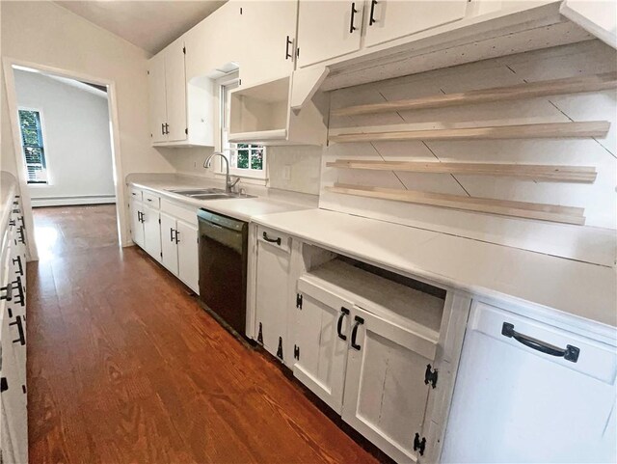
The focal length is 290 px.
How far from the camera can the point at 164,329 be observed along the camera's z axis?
6.57 ft

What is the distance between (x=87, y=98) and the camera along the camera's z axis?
6387 millimetres

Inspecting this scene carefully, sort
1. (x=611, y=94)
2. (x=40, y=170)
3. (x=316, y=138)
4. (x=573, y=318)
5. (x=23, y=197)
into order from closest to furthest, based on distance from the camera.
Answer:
1. (x=573, y=318)
2. (x=611, y=94)
3. (x=316, y=138)
4. (x=23, y=197)
5. (x=40, y=170)

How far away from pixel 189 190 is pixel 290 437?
7.85 feet

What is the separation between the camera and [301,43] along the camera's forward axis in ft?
5.06

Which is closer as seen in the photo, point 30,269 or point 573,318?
point 573,318

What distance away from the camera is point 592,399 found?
0.70m

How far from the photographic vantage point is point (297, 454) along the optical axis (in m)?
1.20

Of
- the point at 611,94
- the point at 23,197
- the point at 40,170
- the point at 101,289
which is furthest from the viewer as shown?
the point at 40,170

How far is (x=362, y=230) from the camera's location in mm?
1419

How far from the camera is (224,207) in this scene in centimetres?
188

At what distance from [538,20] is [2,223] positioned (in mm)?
2061

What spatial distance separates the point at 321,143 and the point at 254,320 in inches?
47.1

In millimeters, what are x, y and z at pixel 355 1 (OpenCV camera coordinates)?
(206, -1014, 1257)

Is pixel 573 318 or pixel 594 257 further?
pixel 594 257

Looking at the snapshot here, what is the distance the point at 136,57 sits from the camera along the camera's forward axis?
11.7 ft

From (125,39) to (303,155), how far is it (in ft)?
10.1

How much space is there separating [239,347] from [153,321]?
731 mm

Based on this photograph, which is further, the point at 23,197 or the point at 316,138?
the point at 23,197

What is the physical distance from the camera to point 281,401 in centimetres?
146

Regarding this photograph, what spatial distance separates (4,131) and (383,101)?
12.2 feet

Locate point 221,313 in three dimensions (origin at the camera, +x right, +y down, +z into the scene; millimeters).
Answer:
(-612, 568, 2004)

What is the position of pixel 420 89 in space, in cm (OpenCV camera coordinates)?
(55, -70, 141)
